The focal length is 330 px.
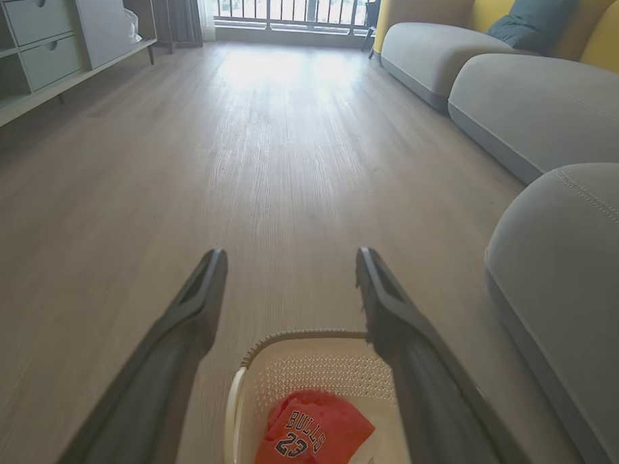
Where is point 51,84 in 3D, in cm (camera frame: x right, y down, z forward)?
(-97.7, -55.8, 117.8)

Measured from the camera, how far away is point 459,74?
148.5 centimetres

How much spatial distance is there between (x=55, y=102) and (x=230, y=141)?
0.99 m

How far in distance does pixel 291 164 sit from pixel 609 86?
104.3 centimetres

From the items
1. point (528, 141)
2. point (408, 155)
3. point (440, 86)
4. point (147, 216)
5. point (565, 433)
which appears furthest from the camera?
point (440, 86)

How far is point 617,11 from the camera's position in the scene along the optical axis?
4.219 ft

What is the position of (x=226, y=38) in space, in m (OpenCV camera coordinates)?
(-0.792, -1.839, 3.048)

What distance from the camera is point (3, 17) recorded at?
93.0cm

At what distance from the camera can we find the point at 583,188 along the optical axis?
501 millimetres

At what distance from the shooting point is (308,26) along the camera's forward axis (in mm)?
3168

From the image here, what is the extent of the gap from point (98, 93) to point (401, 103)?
1642 millimetres

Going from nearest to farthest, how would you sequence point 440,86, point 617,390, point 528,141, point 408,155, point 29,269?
point 617,390
point 29,269
point 528,141
point 408,155
point 440,86

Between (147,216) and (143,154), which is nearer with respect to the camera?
(147,216)

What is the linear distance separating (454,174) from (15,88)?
62.23 inches

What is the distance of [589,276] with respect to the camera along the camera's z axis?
45.7 centimetres

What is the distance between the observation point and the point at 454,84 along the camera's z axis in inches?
59.86

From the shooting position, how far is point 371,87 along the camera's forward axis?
6.783 feet

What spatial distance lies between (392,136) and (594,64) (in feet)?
3.02

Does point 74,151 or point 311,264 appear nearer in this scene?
point 311,264

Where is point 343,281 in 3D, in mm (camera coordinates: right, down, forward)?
(76, 113, 763)

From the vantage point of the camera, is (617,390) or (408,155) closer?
(617,390)

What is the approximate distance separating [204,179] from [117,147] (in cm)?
42.8

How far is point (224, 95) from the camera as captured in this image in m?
1.77
